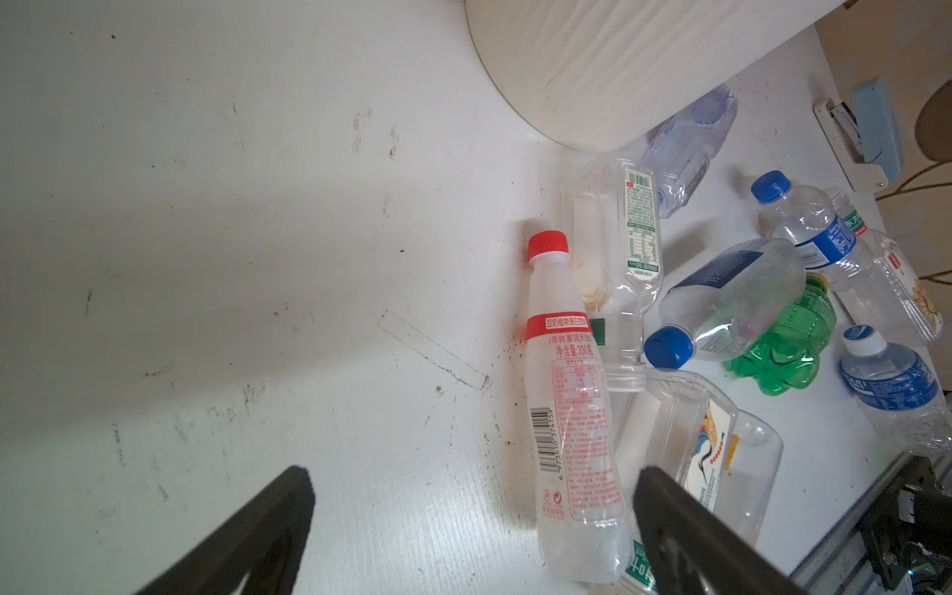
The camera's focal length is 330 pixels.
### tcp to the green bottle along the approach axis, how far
approx. 0.180 m

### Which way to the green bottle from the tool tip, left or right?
right

